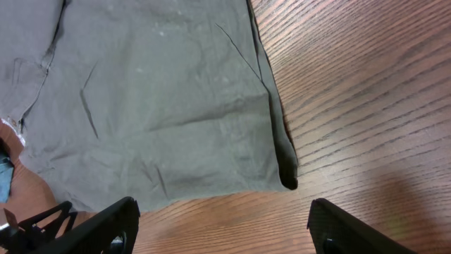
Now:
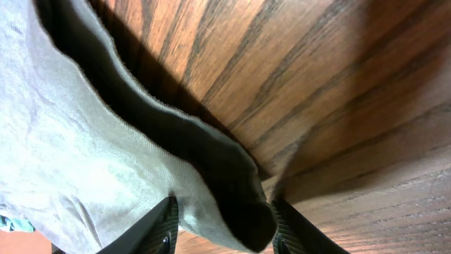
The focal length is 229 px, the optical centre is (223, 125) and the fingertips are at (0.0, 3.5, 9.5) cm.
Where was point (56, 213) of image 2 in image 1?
[120, 171]
